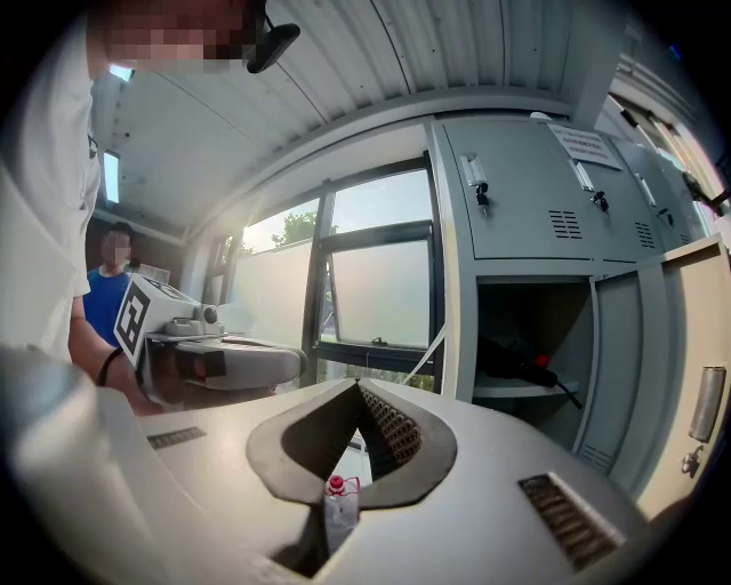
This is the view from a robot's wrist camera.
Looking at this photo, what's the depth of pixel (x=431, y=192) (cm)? Pixel (x=431, y=192) has a depth from the camera of 109.1cm.
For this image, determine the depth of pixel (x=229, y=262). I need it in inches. Along the camera's viewing axis, pixel (x=229, y=262) is 84.4in out.
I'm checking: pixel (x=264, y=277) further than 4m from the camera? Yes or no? No.
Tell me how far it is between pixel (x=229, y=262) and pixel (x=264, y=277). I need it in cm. The actual distance between pixel (x=229, y=262) and pixel (x=264, y=277) is close to 102.2cm.
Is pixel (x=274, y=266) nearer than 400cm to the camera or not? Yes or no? Yes.
